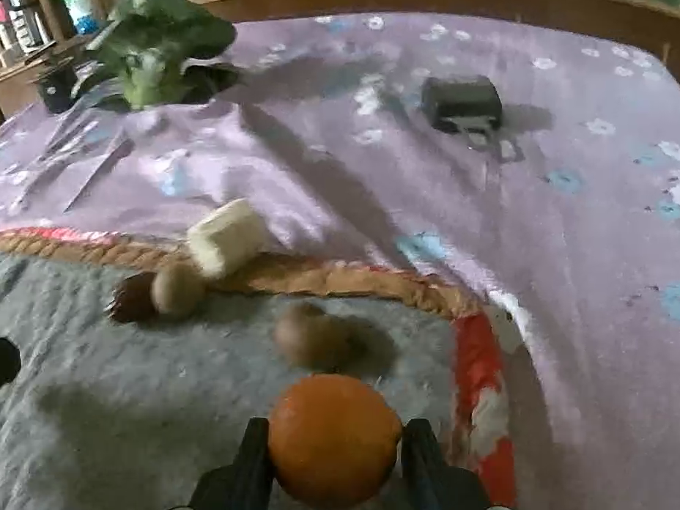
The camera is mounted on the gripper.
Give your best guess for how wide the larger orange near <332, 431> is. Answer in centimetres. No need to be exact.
3 centimetres.
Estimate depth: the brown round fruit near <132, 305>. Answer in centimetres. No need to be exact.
19 centimetres.
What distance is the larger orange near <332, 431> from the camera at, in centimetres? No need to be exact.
10 centimetres.
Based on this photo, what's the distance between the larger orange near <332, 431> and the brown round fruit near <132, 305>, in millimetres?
125 millimetres.
